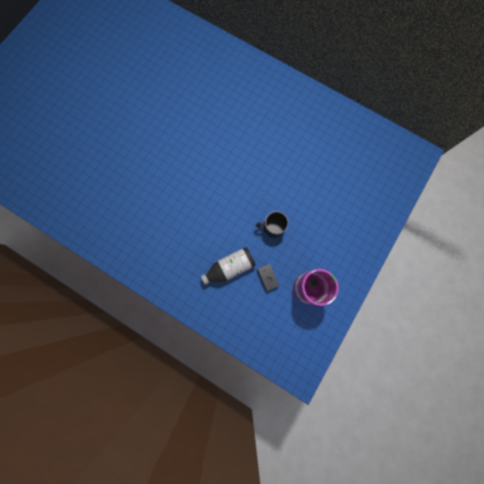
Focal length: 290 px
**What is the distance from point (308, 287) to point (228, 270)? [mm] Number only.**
271

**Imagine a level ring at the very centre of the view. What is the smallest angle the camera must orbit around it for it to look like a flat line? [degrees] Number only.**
80

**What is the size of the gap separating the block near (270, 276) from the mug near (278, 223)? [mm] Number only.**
88

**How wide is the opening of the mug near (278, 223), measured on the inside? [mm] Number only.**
68

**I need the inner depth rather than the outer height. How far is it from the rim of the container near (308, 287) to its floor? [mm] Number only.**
153

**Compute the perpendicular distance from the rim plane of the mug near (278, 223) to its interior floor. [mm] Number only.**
74

